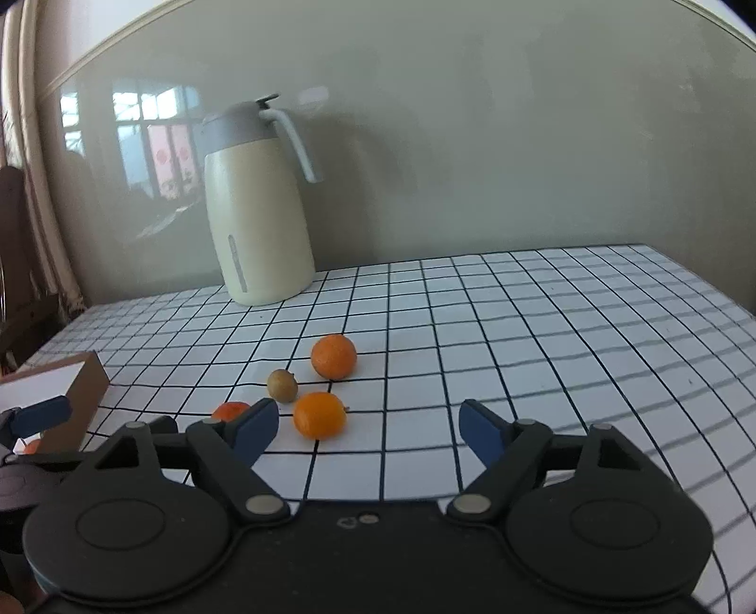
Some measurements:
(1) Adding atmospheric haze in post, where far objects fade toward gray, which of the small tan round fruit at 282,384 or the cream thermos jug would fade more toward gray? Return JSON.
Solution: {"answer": "the cream thermos jug"}
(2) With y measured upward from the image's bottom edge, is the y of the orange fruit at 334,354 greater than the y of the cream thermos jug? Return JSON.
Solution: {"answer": "no"}
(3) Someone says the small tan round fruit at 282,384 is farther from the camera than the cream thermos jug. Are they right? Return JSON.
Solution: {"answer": "no"}
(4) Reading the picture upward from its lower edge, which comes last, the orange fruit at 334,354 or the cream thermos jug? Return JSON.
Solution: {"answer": "the cream thermos jug"}
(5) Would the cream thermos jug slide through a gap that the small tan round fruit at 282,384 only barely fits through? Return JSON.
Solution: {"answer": "no"}
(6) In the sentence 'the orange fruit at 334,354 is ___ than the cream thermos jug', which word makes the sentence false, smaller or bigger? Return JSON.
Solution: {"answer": "bigger"}
